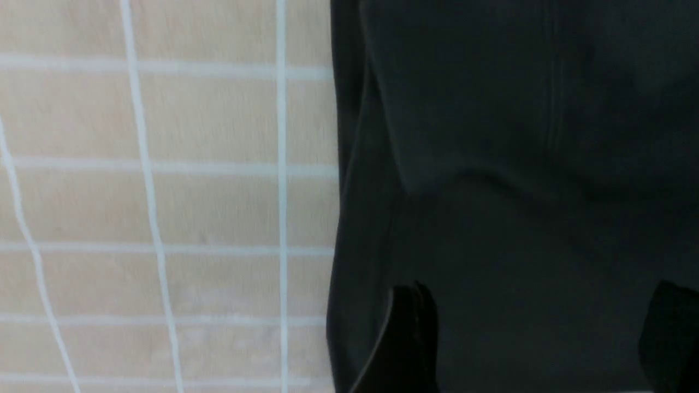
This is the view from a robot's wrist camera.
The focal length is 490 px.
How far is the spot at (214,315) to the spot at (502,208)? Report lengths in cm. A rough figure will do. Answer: 13
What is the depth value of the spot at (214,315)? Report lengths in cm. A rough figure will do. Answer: 22
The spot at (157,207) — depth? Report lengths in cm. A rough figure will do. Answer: 19
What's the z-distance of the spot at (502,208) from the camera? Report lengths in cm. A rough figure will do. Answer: 20
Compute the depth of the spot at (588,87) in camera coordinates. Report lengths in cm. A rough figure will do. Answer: 18
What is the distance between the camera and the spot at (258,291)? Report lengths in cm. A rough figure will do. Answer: 21
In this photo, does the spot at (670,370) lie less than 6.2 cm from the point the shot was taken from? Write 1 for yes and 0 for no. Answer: 0
